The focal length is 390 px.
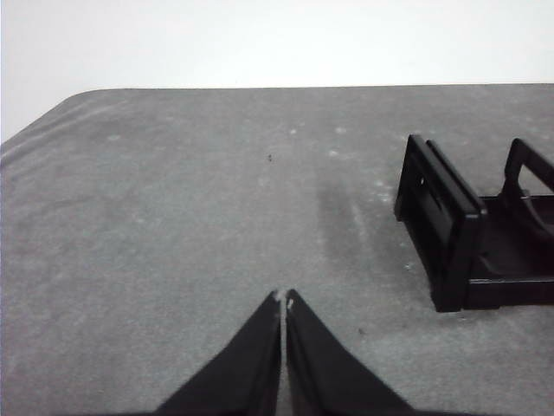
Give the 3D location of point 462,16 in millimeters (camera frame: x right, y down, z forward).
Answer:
(296, -318, 653)

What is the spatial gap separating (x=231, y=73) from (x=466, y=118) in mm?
393

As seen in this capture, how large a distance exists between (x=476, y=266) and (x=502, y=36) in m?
0.577

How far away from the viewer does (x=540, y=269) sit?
29.7 cm

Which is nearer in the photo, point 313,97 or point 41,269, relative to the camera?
point 41,269

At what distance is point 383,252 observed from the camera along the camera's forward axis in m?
0.323

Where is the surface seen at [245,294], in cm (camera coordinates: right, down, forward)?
(-2.8, 6.2, 28.5)

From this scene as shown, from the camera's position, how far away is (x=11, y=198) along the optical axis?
15.92 inches

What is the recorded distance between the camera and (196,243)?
0.335 m

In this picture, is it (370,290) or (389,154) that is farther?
(389,154)

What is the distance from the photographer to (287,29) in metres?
0.659

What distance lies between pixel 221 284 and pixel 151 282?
0.053 m

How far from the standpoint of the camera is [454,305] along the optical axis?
0.266 meters

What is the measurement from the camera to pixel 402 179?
34.7 centimetres

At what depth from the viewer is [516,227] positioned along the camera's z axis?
33.5cm

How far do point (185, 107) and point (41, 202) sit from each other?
0.977 ft

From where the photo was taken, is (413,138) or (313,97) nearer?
(413,138)
